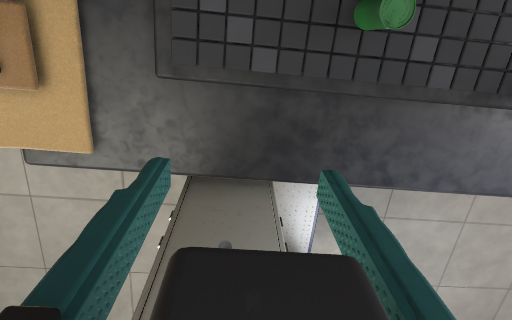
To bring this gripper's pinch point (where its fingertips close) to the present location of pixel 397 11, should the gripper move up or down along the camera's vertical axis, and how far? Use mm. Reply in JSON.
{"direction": "up", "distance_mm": 242}

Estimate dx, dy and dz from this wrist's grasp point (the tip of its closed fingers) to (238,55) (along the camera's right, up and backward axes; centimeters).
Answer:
(-2.9, 21.8, -44.3)

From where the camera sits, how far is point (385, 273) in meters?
0.095

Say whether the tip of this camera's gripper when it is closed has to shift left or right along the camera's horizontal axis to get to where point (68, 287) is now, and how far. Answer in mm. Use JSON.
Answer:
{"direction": "left", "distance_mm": 42}

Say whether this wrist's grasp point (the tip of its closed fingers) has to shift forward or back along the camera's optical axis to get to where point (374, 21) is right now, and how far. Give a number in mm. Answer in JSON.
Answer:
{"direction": "forward", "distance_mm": 340}

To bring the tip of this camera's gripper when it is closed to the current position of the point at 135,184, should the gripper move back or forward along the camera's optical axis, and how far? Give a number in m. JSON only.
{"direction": "back", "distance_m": 0.037}

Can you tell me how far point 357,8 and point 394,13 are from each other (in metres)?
0.110

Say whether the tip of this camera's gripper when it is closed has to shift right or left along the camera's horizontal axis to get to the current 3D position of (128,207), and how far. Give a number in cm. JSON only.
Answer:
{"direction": "left", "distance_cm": 4.2}

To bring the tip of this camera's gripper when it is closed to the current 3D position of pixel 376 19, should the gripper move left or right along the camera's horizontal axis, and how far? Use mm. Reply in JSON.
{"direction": "right", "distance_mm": 201}

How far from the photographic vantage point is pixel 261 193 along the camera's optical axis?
831 millimetres

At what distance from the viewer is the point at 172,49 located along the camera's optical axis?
0.602 m

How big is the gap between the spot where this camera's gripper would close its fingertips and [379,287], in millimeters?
91

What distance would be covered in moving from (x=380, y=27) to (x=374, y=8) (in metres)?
0.033

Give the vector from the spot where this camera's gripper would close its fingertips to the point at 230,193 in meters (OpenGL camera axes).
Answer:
(-0.062, -0.079, -0.646)

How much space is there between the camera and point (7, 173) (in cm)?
161.5

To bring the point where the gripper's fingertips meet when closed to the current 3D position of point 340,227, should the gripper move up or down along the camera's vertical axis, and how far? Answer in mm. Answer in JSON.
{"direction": "down", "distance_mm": 19}

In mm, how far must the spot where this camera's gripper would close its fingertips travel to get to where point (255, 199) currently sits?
636

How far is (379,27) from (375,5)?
3.7 cm

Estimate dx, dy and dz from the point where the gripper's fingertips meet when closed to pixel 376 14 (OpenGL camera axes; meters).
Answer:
(0.198, 0.243, -0.322)

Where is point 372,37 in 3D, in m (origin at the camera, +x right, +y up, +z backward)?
(0.231, 0.243, -0.608)
